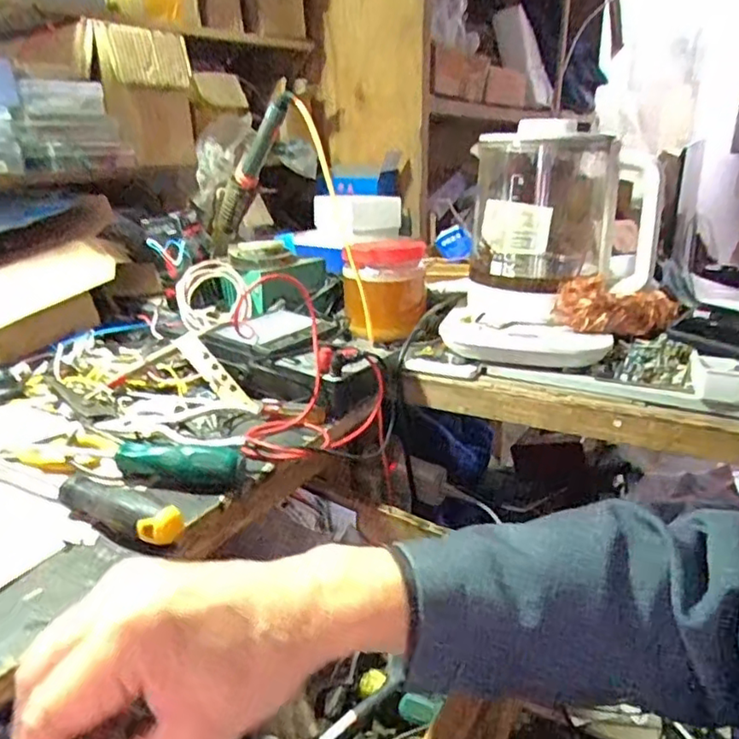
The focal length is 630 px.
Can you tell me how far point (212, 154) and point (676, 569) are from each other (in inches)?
28.71

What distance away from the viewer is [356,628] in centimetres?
28.7

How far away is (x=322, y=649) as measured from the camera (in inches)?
11.01

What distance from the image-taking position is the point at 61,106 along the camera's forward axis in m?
0.657

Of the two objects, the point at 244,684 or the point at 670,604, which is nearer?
the point at 244,684

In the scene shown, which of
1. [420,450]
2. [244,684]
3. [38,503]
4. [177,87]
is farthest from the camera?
[420,450]

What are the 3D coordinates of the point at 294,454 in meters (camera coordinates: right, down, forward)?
(-0.058, 0.066, 0.491)

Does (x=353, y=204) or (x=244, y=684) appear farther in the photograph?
(x=353, y=204)

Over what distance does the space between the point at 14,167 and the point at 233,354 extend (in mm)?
304

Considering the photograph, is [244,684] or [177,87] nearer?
[244,684]

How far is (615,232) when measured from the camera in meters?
1.967

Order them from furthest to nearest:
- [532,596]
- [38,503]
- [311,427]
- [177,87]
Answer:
[177,87]
[311,427]
[38,503]
[532,596]

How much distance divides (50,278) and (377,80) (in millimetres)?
685

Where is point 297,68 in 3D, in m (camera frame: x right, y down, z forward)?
(-0.122, -0.507, 1.064)

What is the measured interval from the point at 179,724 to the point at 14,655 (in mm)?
130

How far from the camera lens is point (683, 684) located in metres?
0.312

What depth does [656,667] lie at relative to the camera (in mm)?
314

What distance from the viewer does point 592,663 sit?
31.5cm

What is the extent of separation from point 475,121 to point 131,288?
3.028ft

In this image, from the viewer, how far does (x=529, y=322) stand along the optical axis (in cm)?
65.2

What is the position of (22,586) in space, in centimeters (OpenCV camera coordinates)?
(-20.3, 12.7, 36.9)

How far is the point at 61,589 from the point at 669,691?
13.13 inches

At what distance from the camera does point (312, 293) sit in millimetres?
801
